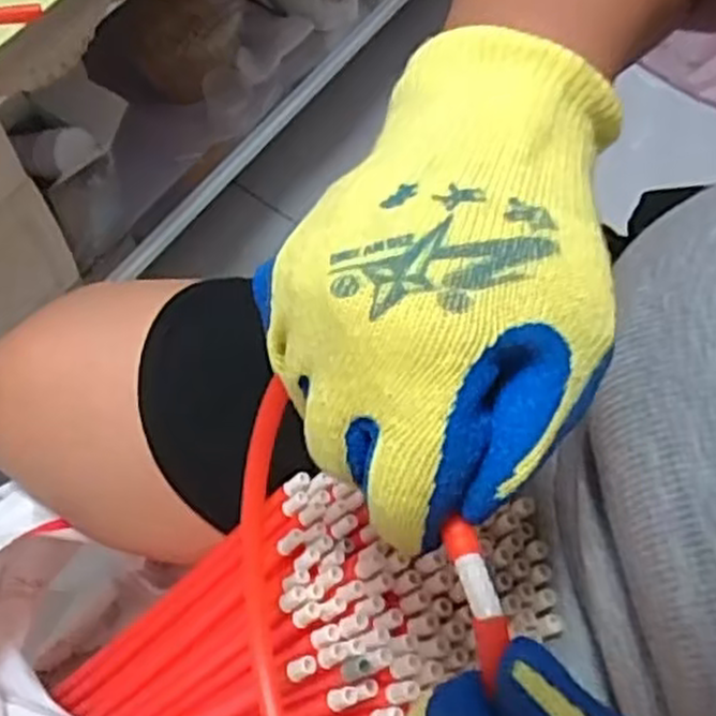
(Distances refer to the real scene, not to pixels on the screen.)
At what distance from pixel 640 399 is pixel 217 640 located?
0.298 m

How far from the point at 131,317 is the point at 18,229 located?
0.249 metres

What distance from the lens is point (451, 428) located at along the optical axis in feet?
0.676

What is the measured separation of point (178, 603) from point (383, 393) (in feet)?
1.220

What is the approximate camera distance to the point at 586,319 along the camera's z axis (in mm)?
216

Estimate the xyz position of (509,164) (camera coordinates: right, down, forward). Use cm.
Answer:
(3.9, -5.3, 21.8)

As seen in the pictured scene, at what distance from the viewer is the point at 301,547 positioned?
0.424 m

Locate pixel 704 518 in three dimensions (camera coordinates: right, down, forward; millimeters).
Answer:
(100, 45, 262)

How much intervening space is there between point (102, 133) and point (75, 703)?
46.4 cm

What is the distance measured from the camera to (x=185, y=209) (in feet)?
2.860

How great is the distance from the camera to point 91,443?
46.6 centimetres

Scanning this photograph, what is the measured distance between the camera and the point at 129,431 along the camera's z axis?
45.9 centimetres

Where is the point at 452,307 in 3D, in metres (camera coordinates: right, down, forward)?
(0.022, -0.013, 0.198)

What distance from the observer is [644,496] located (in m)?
0.280

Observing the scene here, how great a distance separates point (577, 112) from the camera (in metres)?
0.241

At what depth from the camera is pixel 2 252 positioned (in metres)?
0.648
